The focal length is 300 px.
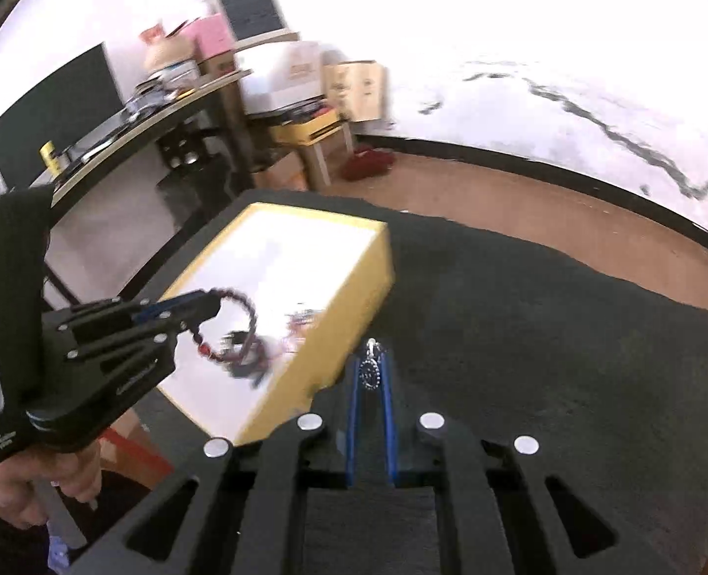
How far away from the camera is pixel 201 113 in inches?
48.43

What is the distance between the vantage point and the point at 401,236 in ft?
1.67

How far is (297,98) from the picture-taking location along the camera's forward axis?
1.29m

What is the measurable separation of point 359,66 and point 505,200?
988 mm

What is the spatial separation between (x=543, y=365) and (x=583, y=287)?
163 millimetres

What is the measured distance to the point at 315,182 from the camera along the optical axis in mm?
1482

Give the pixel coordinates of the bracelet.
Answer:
(238, 307)

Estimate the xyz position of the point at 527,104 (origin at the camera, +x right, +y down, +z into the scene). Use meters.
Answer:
(0.804, -0.875, 1.057)

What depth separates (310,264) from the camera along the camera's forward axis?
1.634 ft

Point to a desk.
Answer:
[161, 118]

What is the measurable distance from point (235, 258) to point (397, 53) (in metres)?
1.43

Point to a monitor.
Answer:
(53, 115)

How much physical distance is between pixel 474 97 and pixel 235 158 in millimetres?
1146

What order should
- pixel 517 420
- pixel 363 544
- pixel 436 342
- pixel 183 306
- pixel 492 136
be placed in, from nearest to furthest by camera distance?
pixel 183 306
pixel 363 544
pixel 517 420
pixel 436 342
pixel 492 136

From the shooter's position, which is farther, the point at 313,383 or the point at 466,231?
the point at 466,231

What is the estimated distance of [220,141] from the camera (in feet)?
3.73

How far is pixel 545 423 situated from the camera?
0.27 meters

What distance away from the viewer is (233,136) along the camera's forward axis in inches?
37.49

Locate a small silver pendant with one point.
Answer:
(369, 368)

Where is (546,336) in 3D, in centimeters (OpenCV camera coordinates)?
(25.1, 6.5, 33.5)

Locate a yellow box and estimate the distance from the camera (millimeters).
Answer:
(354,282), 344 millimeters

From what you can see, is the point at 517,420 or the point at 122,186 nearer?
the point at 517,420
